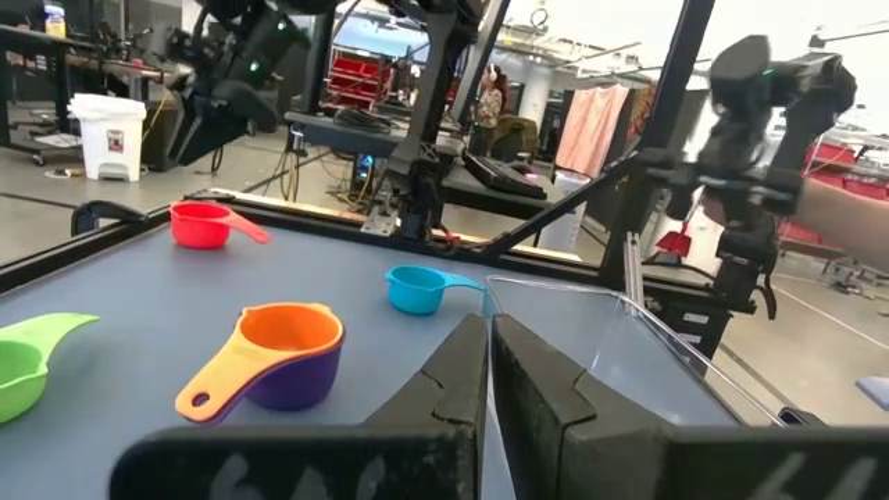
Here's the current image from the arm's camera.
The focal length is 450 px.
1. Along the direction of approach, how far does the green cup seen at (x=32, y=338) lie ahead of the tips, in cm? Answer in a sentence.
Along the gripper's pointing direction, the green cup seen at (x=32, y=338) lies ahead of the fingertips by 18.0 centimeters.
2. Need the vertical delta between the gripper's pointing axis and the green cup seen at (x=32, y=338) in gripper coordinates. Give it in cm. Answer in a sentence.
In the end effector frame, the vertical misalignment between the approach axis and the green cup seen at (x=32, y=338) is 10.9 centimeters down.
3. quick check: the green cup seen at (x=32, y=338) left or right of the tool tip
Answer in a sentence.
From the hand's current position, the green cup seen at (x=32, y=338) is to the left.
